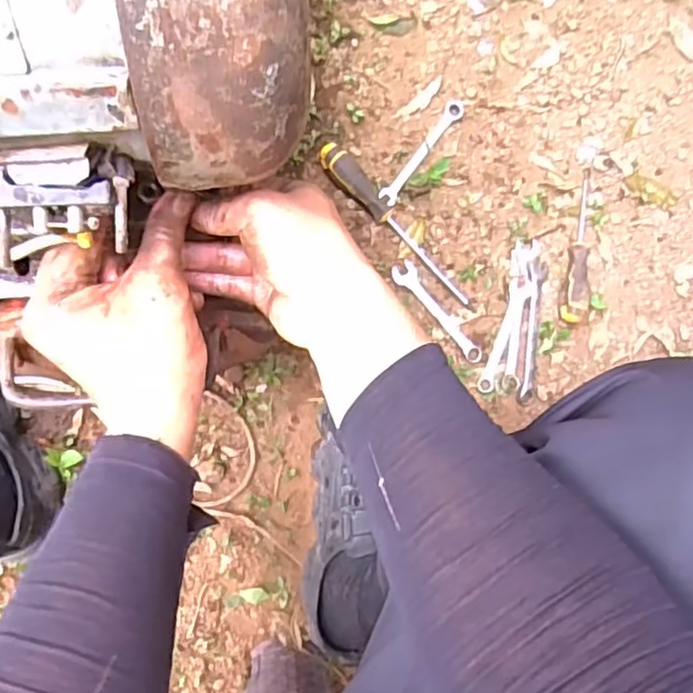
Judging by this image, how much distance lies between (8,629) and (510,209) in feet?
2.162

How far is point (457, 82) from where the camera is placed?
0.753 m

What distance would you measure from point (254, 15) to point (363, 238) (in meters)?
0.500

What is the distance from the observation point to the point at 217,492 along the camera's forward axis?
0.708 metres

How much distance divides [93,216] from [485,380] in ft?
1.783

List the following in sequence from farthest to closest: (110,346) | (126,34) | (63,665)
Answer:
(110,346), (63,665), (126,34)

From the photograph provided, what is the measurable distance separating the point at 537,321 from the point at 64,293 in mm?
569

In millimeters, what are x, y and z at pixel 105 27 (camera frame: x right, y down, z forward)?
(-90, -119, 239)

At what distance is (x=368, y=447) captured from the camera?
319 millimetres

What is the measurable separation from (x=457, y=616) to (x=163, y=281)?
0.219 m

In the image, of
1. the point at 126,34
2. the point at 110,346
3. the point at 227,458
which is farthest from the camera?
the point at 227,458

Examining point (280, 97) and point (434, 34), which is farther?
point (434, 34)

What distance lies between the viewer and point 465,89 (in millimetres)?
753

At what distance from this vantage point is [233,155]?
0.283m

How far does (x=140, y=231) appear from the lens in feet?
1.174

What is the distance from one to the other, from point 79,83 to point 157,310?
12.3 cm

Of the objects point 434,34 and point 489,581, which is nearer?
point 489,581

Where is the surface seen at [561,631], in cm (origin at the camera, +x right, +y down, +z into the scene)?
(8.4, 11.2, 25.1)

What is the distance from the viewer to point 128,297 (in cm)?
33.3

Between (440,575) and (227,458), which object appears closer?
(440,575)

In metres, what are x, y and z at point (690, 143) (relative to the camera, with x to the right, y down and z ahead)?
(0.419, -0.248, 0.780)

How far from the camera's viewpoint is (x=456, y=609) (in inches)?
10.66

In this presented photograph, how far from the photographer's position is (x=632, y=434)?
31.2 cm
